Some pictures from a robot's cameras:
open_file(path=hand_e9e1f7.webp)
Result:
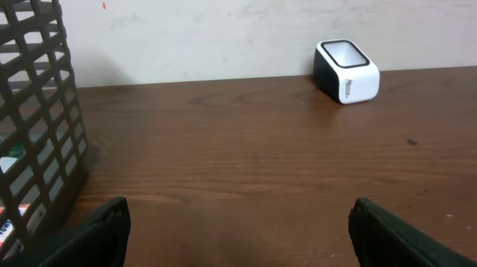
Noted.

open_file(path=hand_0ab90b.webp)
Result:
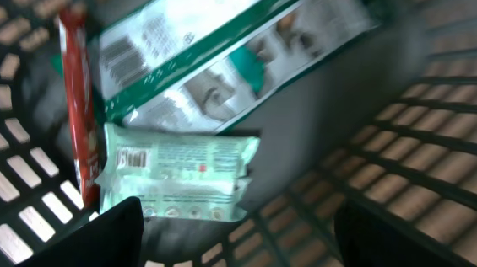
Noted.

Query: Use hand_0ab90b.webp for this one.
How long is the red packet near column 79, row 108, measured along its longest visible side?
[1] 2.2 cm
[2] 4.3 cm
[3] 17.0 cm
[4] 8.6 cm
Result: 3
